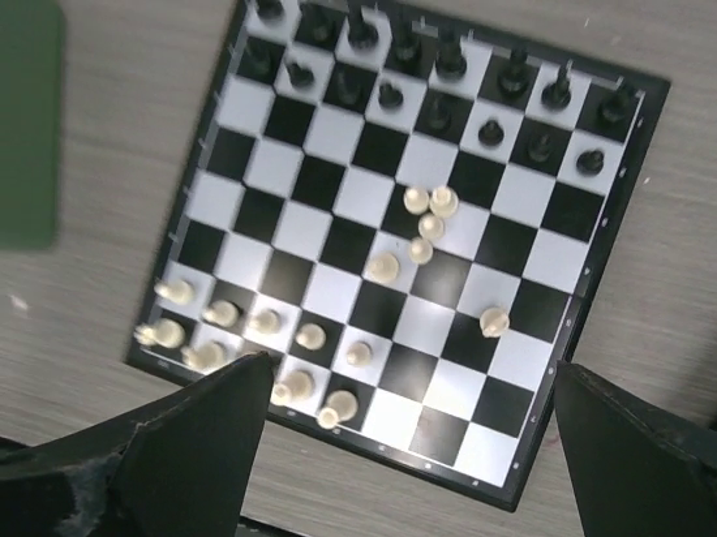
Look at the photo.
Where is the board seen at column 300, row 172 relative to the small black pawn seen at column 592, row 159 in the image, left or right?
left

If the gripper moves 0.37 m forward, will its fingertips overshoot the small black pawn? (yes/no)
yes

